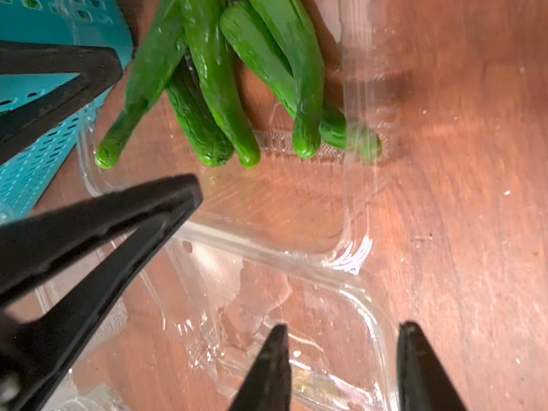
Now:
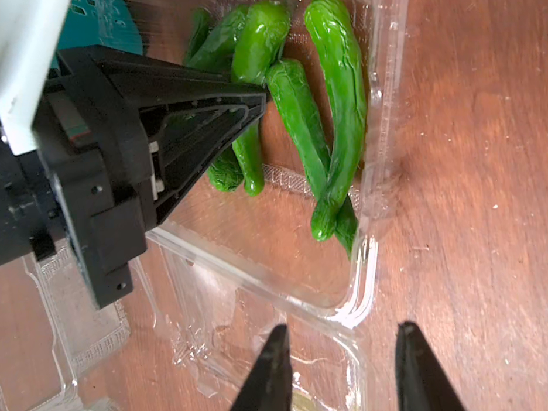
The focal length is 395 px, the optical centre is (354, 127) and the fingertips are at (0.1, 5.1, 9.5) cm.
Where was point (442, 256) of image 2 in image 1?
[446, 246]
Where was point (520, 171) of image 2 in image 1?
[536, 153]
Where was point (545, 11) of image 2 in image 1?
out of view
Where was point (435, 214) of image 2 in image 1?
[439, 201]
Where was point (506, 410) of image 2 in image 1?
out of view
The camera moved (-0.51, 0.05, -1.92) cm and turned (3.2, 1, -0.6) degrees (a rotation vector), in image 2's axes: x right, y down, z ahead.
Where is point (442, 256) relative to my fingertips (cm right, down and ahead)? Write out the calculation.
Same point in image 1: (446, 246)
Lens distortion: small, but non-square pixels can throw off triangulation
Depth by eye ≈ 17.8 cm
Right of the camera ≈ 4.0 cm
Down from the camera ≈ 5.4 cm
From the fingertips = (right, down, depth) - fingertips = (4.0, 5.4, 17.8) - (0.1, 5.1, 9.5) = (3.9, 0.3, 8.3) cm
Between the fingers? no
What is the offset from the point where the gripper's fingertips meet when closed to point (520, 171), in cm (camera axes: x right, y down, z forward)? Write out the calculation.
Same point in image 1: (536, 153)
Lens distortion: small
Without the rotation = (536, 153) rotated by (-3.2, -1, 0.6) degrees = (528, 177)
Shift in x = 528 - 520 = 8 px, too small to triangulate
Depth by eye ≈ 15.7 cm
Right of the camera = (x - centre x) · depth / focal length = (520 - 354) · 15.7 / 395 = 6.6 cm
Down from the camera = (y - centre y) · depth / focal length = (171 - 127) · 15.7 / 395 = 1.7 cm
From the fingertips = (right, down, depth) - fingertips = (6.6, 1.7, 15.7) - (0.1, 5.1, 9.5) = (6.5, -3.4, 6.2) cm
Between the fingers? no
